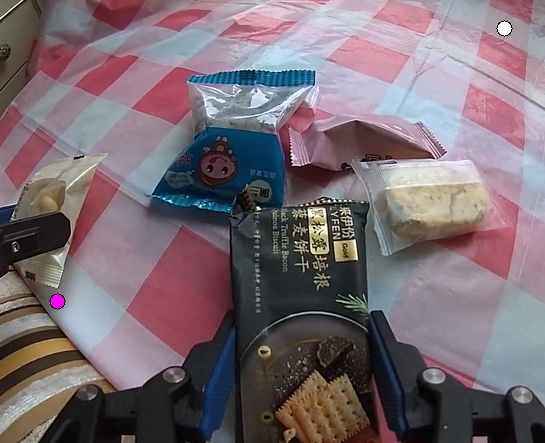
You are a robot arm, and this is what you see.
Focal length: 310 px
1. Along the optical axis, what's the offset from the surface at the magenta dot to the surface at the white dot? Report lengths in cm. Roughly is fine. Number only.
7
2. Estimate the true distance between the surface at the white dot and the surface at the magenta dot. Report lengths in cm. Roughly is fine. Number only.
47
